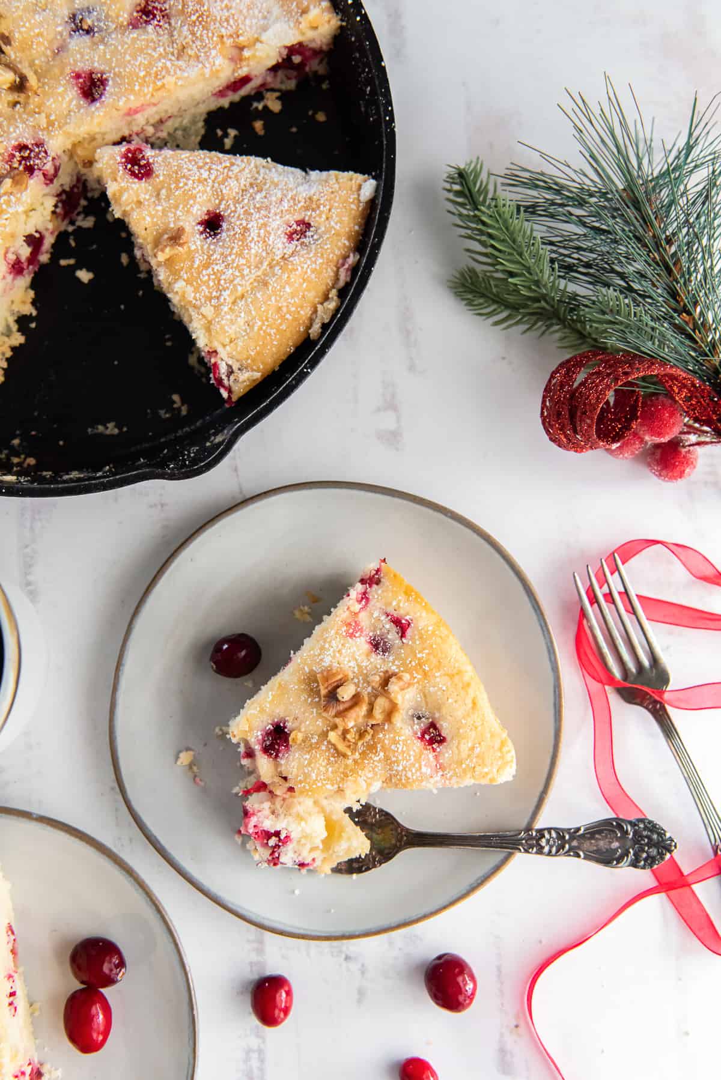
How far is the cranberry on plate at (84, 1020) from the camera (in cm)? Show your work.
Edge pixels: (87, 987), (87, 1054)
Real size ≈ 2.6 cm
Size in pixels = 1054 − 987 = 67 px
Focal length ≈ 1980 px
Distance from the camera = focal length × real size / size in pixels = 1980 × 2.6 / 67 = 76.8 cm
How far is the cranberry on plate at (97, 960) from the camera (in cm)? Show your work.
Edge pixels: (69, 963), (125, 963)
Real size ≈ 2.1 cm
Size in pixels = 125 − 69 = 56 px
Distance from the camera = focal length × real size / size in pixels = 1980 × 2.1 / 56 = 74.2 cm
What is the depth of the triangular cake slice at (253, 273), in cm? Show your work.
Edge pixels: (101, 184), (376, 184)
Real size ≈ 10.3 cm
Size in pixels = 376 − 101 = 275 px
Distance from the camera = focal length × real size / size in pixels = 1980 × 10.3 / 275 = 74.2 cm
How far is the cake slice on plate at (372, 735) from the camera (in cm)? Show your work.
Edge pixels: (241, 831), (490, 702)
Real size ≈ 10.4 cm
Size in pixels = √((490 − 241)² + (831 − 702)²) = 280 px
Distance from the camera = focal length × real size / size in pixels = 1980 × 10.4 / 280 = 73.5 cm
